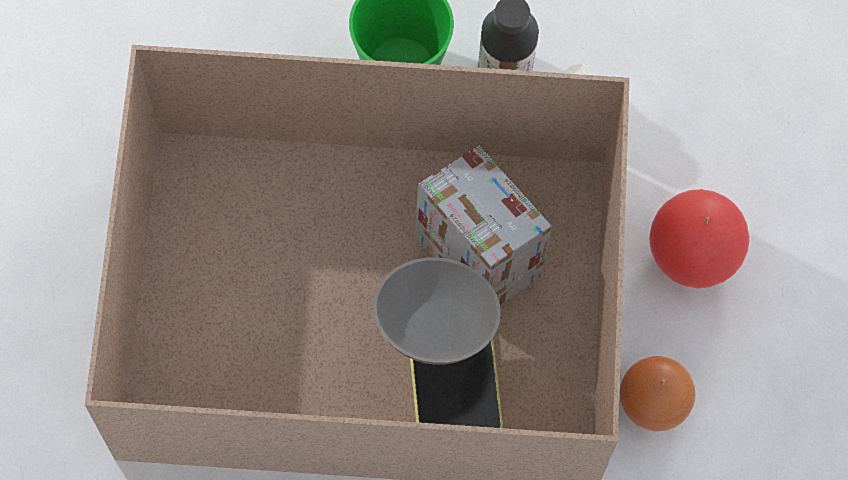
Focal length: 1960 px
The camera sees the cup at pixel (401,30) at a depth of 1.8m.
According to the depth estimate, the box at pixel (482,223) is 1.6m from the camera.
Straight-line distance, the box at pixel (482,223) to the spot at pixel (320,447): 0.2m.
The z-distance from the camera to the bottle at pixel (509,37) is 1.7m.
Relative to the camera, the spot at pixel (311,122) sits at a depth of 1.7m.
